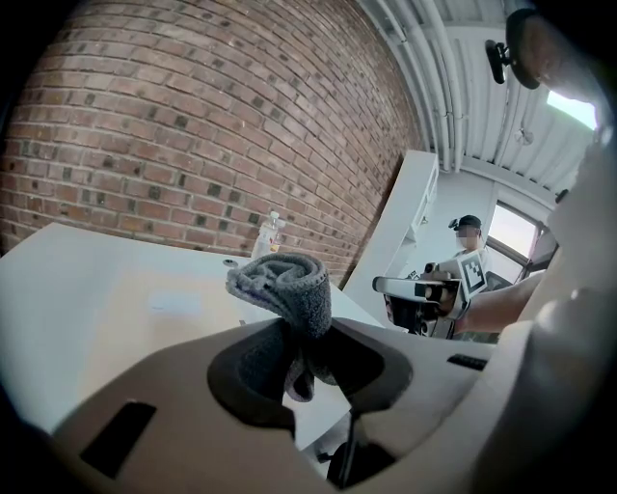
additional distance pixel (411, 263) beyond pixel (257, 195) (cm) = 104.6
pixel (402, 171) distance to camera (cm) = 103.2
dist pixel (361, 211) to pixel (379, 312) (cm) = 79.4
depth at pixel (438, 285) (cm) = 16.8
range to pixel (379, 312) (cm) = 102.1
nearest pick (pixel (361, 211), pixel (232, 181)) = pixel (232, 181)
